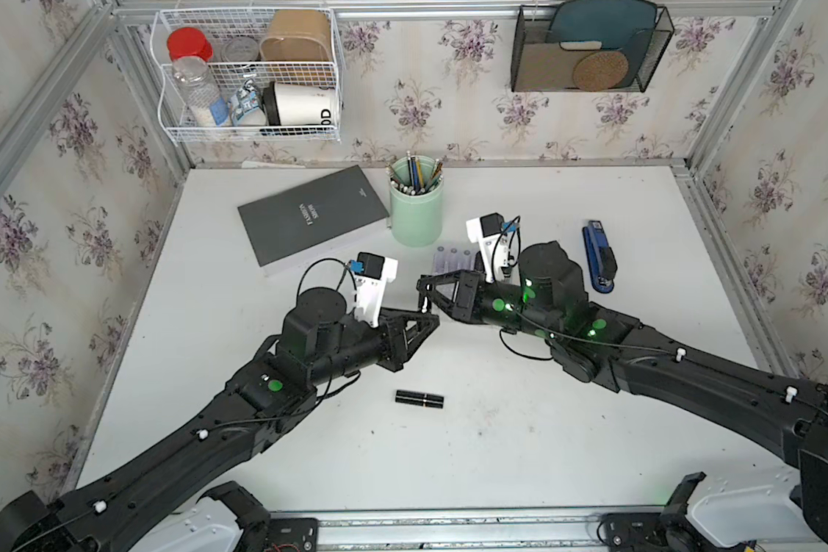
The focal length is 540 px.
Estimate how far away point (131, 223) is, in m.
1.068
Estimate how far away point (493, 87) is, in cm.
112.5
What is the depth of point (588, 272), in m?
1.048
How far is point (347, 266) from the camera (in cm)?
67.5
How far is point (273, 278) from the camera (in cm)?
103.3
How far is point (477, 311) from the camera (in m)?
0.682
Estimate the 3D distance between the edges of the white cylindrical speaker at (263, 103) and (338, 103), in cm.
12.8
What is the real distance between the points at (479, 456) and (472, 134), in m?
0.673
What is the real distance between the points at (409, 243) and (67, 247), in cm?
58.5
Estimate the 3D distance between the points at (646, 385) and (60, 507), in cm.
53.5
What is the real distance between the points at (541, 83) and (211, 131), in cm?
61.4
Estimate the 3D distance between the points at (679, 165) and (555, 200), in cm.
33.7
